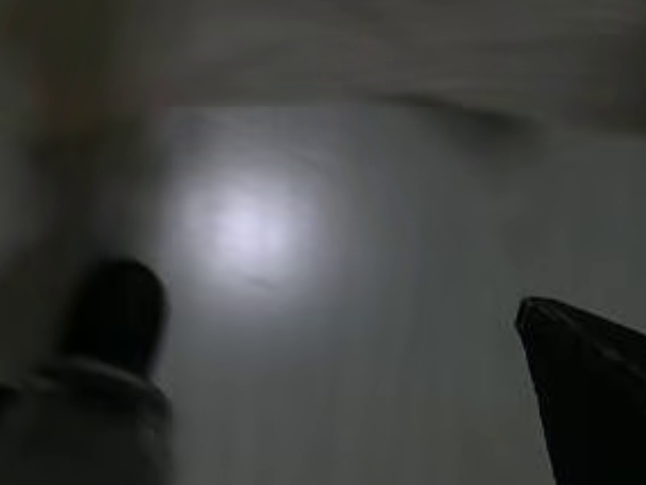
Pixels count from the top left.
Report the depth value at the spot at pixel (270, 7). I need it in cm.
29.2 cm

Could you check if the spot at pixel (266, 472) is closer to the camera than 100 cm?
Yes

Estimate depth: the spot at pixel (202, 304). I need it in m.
0.640 m

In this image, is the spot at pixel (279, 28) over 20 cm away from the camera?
Yes

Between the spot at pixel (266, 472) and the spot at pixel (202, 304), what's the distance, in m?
0.127 m

